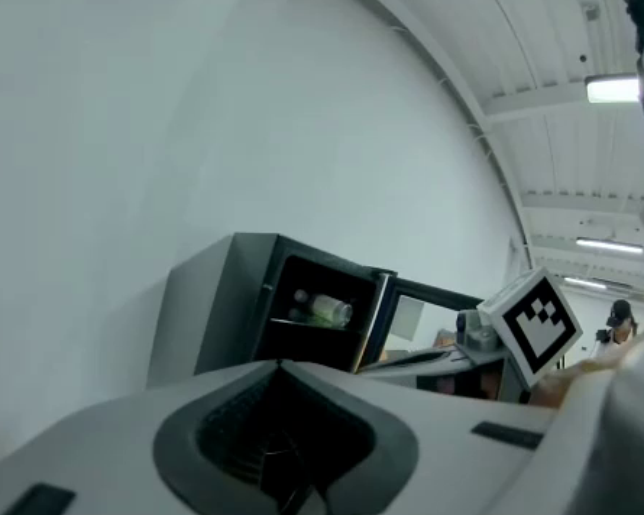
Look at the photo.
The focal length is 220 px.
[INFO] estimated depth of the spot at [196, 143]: 55.1 cm
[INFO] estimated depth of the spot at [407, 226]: 130.1 cm
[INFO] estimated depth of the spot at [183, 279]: 62.3 cm
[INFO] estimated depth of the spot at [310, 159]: 86.0 cm
